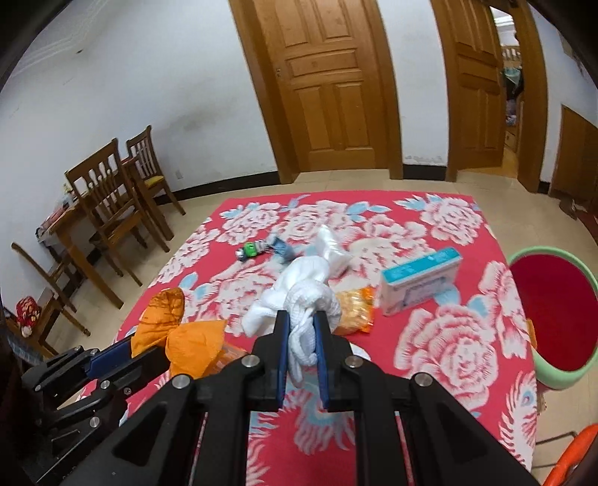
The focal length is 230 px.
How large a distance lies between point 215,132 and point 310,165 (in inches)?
34.62

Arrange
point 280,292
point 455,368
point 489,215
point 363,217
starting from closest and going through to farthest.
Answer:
point 280,292 < point 455,368 < point 363,217 < point 489,215

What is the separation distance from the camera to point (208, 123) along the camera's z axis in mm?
1552

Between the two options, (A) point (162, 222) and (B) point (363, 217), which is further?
(A) point (162, 222)

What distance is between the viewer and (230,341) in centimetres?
23.3

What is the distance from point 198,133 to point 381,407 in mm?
2157

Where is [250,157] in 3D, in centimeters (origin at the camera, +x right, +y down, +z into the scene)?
(-40.9, -84.9, 173.1)

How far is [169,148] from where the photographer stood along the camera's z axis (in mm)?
1790

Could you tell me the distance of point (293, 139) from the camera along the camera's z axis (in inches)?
68.09

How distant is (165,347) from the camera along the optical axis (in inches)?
4.40

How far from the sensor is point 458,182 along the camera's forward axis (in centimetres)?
135.6

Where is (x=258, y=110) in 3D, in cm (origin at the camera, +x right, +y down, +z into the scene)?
(-31.2, -111.4, 141.6)

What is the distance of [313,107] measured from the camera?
1.493 metres

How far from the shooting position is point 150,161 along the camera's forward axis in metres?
1.532

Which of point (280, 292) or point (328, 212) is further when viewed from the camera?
point (328, 212)

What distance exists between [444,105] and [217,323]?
5.616 feet

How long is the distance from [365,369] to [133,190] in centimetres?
164.9

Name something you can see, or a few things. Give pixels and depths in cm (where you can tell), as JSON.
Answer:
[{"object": "white plastic packet", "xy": [333, 247], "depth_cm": 26.5}, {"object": "bunched white cloth", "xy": [299, 277]}, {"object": "orange wrapper", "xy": [176, 337], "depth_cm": 11.4}, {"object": "yellow snack bag", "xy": [353, 310], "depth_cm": 21.3}, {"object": "blue-and-white box", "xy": [419, 280], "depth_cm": 19.1}]
